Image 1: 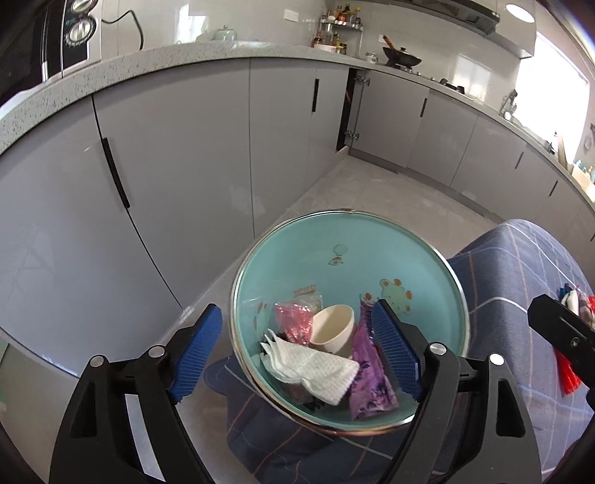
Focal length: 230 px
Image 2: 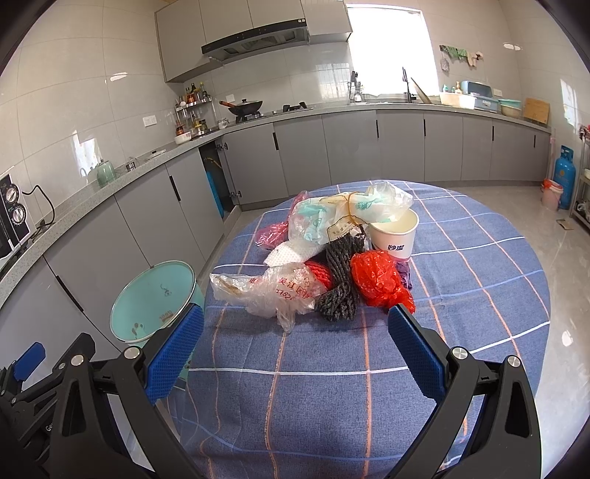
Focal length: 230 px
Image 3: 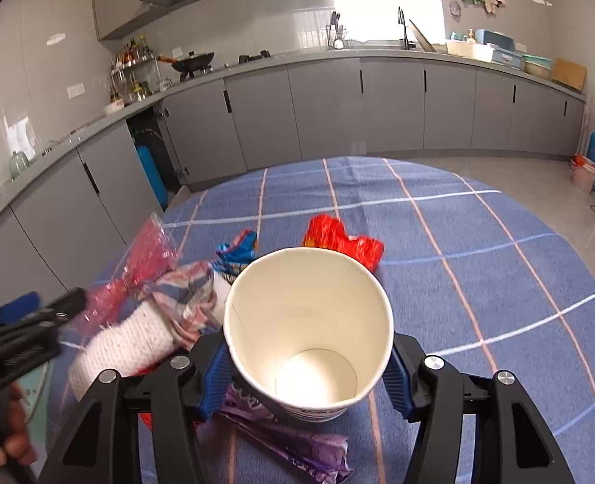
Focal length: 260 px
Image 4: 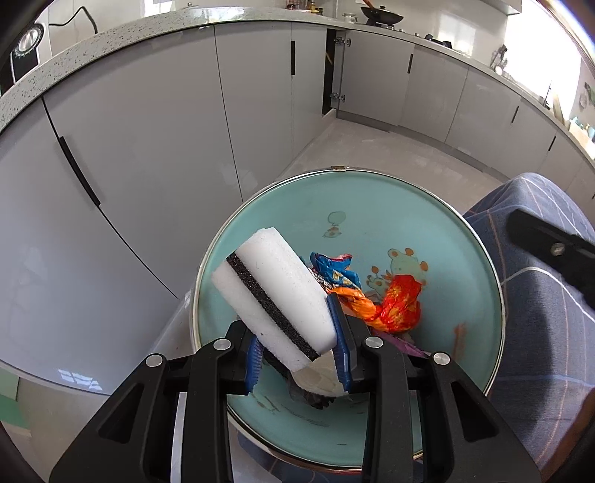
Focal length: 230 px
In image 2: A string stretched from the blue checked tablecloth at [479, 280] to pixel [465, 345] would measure 0.116 m.
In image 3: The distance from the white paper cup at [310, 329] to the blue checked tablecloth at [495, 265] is 0.190 m.
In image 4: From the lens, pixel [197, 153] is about 0.500 m away.
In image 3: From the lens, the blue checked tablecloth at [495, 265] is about 0.193 m away.
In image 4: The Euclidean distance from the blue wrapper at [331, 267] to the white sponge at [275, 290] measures 0.131 m.
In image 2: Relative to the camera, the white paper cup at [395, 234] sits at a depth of 0.252 m.
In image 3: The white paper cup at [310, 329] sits 0.133 m from the camera.
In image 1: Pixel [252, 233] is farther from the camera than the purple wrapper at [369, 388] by 0.728 m.
